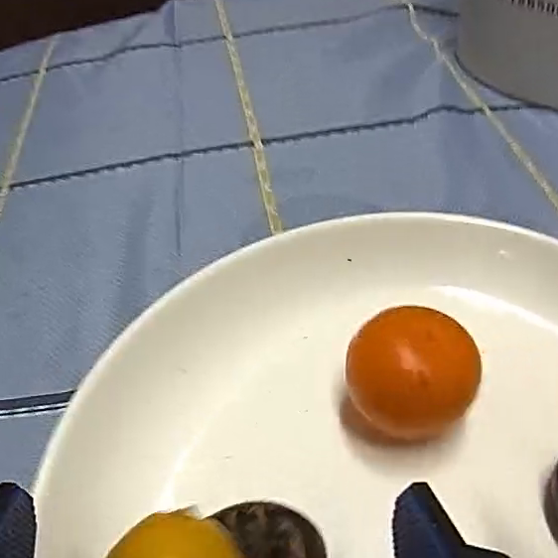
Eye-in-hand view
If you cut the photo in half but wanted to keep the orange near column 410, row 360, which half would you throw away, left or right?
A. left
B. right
A. left
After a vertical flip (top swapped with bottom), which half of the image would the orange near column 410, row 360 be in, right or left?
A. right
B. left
A. right
